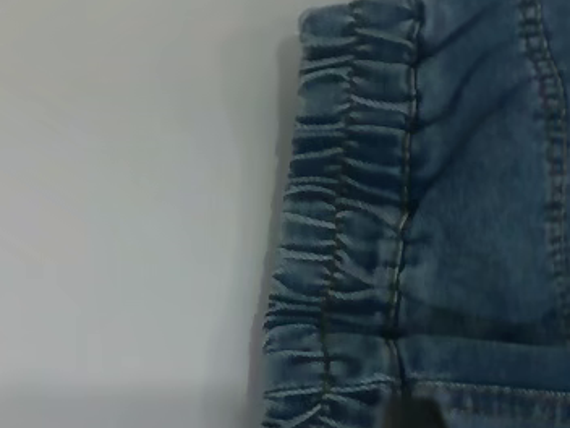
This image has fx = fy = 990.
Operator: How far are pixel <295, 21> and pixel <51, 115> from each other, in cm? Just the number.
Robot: 9.3
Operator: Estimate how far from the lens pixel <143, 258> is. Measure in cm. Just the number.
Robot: 32.8
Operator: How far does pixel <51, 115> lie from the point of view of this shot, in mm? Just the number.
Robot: 335
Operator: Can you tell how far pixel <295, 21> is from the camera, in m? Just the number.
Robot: 0.359
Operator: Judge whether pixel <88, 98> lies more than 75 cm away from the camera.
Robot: no
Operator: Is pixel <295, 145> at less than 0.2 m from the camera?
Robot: no
